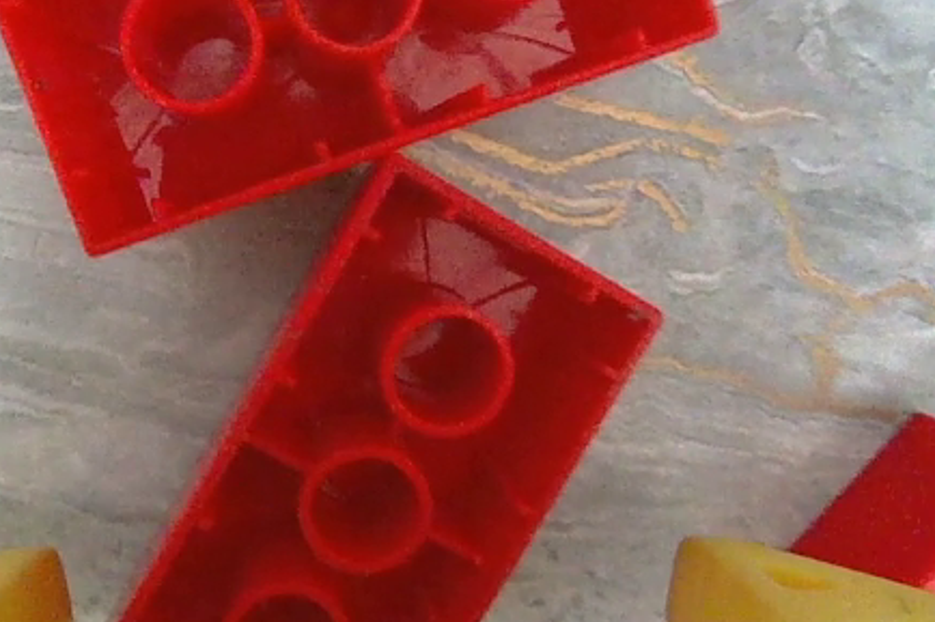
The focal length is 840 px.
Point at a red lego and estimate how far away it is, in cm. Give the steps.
Pixel: (276, 577)
Edges: (226, 430), (499, 590)
Apparent size = √((499 − 226)² + (590 − 430)²) = 316 px
True size ≈ 3.2 cm
Depth = focal length × true size ÷ apparent size = 840 × 3.2 ÷ 316 = 8.5 cm
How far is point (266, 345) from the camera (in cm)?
10.3
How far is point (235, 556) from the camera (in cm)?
8.5
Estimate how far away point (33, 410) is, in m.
0.10
